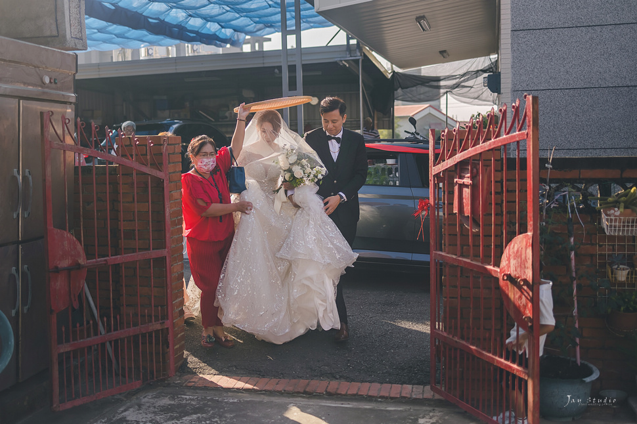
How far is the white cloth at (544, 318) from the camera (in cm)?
296.1
